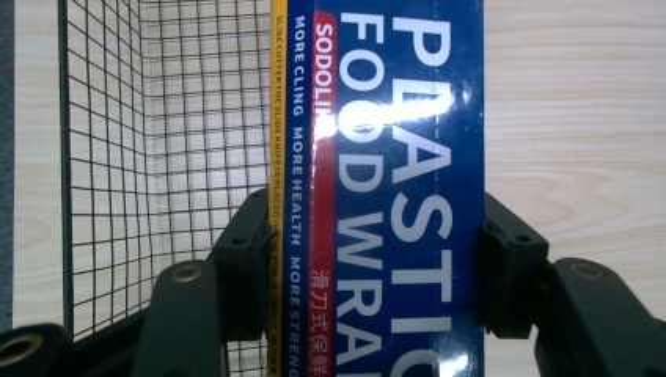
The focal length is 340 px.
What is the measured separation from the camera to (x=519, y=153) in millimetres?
236

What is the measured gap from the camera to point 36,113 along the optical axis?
223mm

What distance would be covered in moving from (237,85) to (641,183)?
28.7 centimetres

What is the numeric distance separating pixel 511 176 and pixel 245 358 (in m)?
0.216

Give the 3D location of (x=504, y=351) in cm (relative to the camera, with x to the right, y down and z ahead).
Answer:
(11.4, 10.8, 22.5)

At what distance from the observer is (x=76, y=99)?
22.3cm

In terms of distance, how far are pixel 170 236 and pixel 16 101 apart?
0.135 metres

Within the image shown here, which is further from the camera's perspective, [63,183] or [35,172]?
[35,172]

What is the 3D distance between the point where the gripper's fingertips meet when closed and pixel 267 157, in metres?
0.128

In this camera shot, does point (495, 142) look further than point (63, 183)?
Yes

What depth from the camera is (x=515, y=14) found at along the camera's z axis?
24.2cm

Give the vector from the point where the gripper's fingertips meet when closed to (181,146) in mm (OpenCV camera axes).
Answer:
(-110, -35, 111)

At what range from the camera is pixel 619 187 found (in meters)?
0.236

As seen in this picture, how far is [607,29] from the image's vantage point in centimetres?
24.4

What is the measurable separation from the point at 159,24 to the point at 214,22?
3.7 cm

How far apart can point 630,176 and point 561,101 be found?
7.1cm

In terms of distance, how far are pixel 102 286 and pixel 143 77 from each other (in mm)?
139

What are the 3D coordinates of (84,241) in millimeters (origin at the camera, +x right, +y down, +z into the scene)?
(-162, 34, 220)

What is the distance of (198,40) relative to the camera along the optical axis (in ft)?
0.754

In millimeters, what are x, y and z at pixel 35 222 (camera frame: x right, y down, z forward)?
(-194, 22, 220)

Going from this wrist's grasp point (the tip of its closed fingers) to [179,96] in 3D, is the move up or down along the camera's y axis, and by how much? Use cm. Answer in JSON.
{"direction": "up", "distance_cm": 6.9}

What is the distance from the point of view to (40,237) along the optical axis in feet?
0.721

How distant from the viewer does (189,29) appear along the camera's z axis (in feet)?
0.755

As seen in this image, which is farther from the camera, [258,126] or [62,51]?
[258,126]

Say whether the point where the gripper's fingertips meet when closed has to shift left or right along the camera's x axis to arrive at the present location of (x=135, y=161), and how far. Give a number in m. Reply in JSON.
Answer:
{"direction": "left", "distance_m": 0.132}
